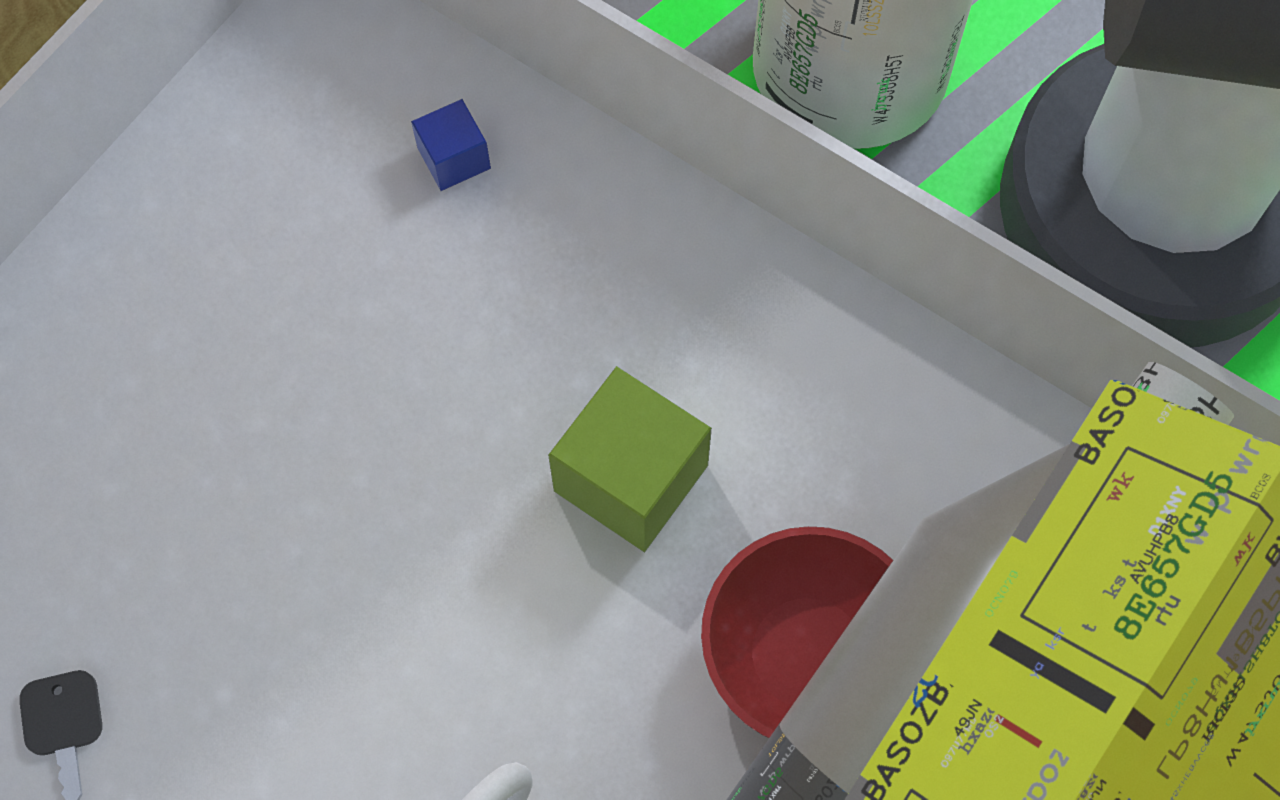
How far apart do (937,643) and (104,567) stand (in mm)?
328

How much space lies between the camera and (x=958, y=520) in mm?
525

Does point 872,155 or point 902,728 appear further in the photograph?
point 872,155

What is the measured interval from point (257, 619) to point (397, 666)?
0.06m

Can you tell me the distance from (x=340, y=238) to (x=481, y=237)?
5.7cm

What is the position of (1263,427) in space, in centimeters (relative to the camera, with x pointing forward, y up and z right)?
(62.2, -1.0, 21.9)

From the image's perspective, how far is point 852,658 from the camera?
0.53m

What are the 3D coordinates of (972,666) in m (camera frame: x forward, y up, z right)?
(0.436, -0.066, 0.082)

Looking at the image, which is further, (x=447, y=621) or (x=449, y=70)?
(x=449, y=70)

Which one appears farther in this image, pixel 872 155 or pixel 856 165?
pixel 872 155

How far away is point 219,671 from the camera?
0.65 metres

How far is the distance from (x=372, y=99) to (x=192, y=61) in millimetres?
79

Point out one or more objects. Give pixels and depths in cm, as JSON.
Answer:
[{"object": "cube", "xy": [451, 144], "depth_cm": 70.7}]

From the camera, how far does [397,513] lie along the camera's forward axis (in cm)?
67.4

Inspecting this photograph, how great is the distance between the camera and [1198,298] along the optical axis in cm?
67.1

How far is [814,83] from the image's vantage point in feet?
2.27

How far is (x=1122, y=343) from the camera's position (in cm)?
63.4

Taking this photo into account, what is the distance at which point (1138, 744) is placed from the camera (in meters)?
0.41
